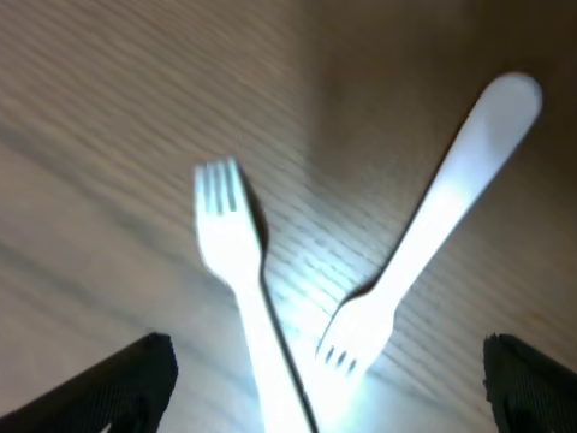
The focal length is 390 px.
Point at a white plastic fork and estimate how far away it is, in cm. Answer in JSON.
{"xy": [507, 107], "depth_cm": 15.1}
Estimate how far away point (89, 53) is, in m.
0.176
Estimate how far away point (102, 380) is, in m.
0.069
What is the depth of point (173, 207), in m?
0.185
